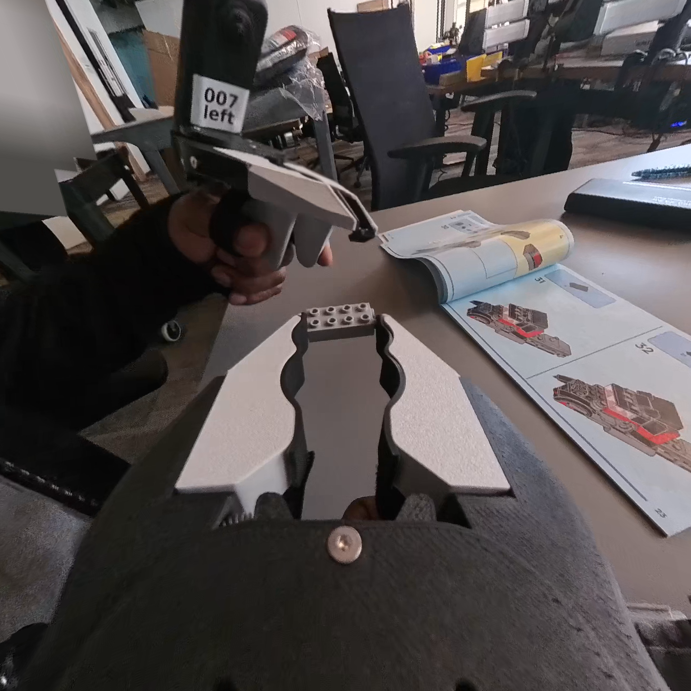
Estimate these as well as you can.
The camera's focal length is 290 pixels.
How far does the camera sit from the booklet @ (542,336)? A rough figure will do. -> 22 centimetres
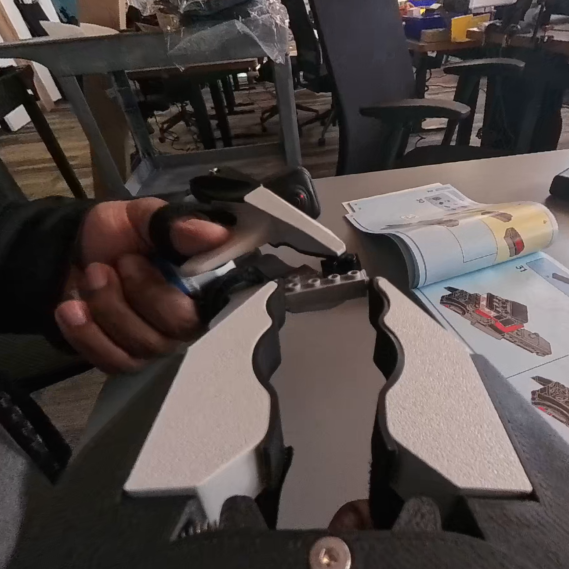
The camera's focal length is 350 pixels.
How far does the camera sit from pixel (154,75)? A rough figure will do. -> 221 centimetres
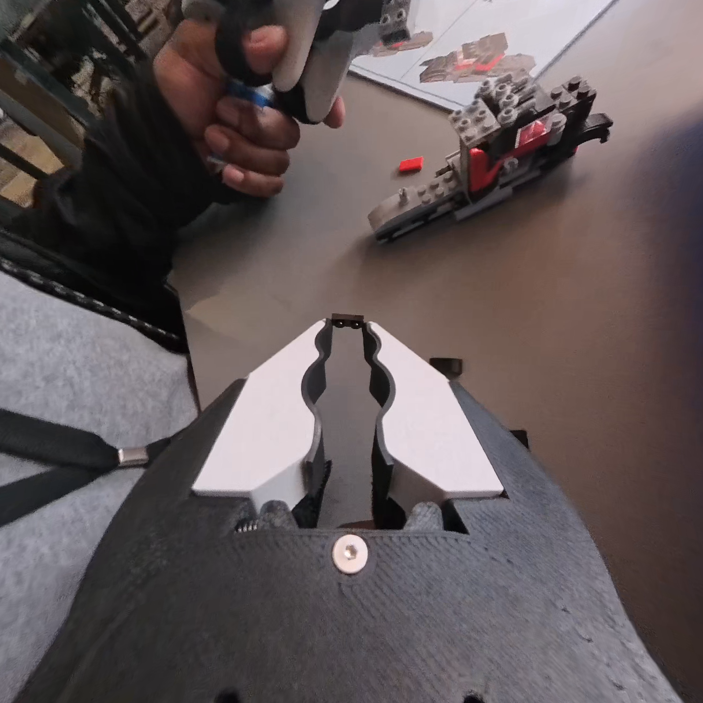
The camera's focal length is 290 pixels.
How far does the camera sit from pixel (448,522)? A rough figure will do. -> 6 centimetres
